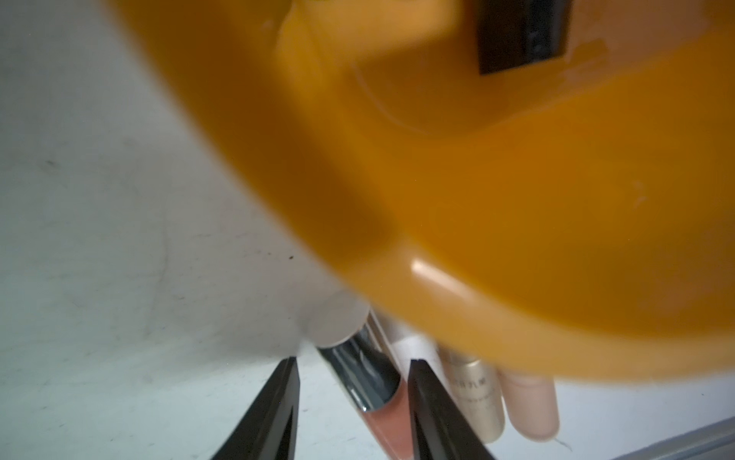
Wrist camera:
The distance from the camera to the coral lipstick at (373, 383) is 8cm.
The point at (165, 356) appears at a camera distance of 10cm.
Of the point at (149, 416) and the point at (286, 223), the more distant from the viewpoint is the point at (149, 416).
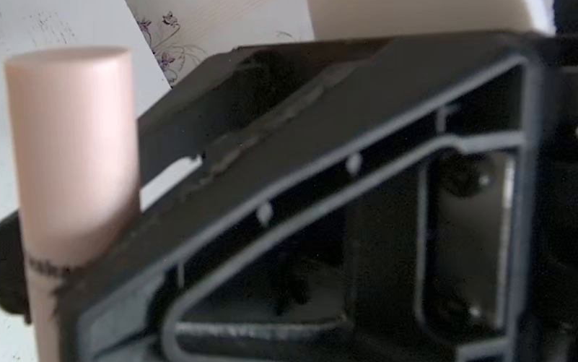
The distance from the camera to the point at (101, 126) is 6cm.
The point at (406, 284) appears at a camera distance of 9cm.
Of the pink lipstick at (68, 170) and the point at (544, 217), the more distant from the viewpoint is the point at (544, 217).
